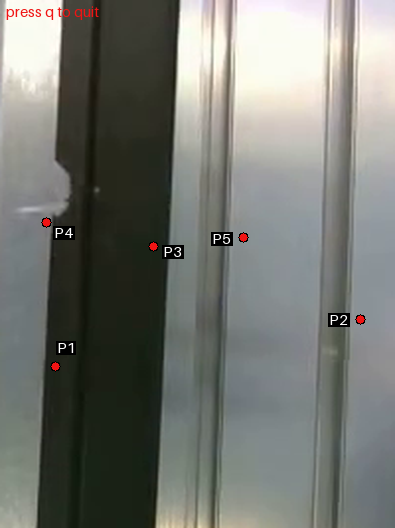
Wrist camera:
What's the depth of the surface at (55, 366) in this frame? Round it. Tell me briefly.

Roughly 0.08 m.

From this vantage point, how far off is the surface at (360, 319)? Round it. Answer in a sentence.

I'd estimate 0.27 m.

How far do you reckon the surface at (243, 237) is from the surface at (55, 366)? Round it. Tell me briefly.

Around 0.19 m, point to point.

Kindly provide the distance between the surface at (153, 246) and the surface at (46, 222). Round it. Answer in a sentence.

I'd say 0.01 m.

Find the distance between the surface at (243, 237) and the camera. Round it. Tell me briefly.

0.27 m, roughly.

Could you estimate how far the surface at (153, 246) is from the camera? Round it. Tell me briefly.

Looks like 0.08 m.

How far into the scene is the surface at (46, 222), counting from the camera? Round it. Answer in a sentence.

Its depth is about 0.08 m.

